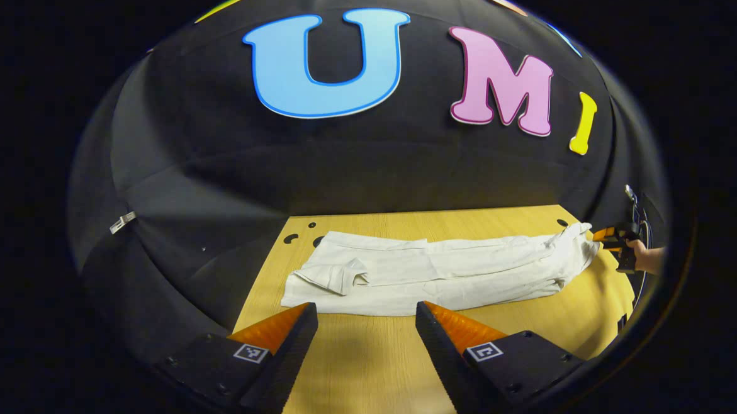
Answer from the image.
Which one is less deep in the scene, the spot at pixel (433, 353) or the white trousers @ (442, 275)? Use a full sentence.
From the camera's viewpoint, the closer of the spot at pixel (433, 353) and the white trousers @ (442, 275) is the spot at pixel (433, 353).
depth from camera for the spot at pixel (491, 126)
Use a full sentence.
The spot at pixel (491, 126) lies at roughly 37.3 cm from the camera.
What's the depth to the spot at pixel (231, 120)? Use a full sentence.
The range from the camera to the spot at pixel (231, 120) is 32.9 cm.
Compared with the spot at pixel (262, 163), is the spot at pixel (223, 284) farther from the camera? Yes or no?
yes
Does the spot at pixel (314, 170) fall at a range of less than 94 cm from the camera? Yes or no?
yes
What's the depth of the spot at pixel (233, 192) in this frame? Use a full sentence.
The picture puts the spot at pixel (233, 192) at a depth of 47.4 cm.
